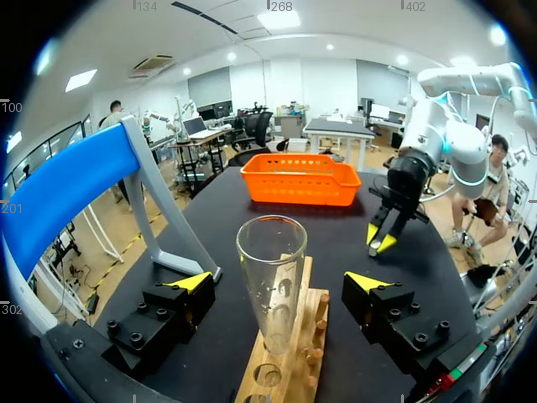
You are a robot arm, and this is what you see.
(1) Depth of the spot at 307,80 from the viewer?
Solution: approx. 388 cm
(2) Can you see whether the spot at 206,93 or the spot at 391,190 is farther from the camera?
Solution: the spot at 206,93
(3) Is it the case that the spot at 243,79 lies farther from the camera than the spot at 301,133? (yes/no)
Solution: yes
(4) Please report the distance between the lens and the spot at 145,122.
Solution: approx. 182 cm
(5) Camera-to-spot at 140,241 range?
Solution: approx. 148 cm
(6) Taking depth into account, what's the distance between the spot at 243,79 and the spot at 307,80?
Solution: approx. 190 cm
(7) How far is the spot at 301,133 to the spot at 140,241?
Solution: approx. 357 cm
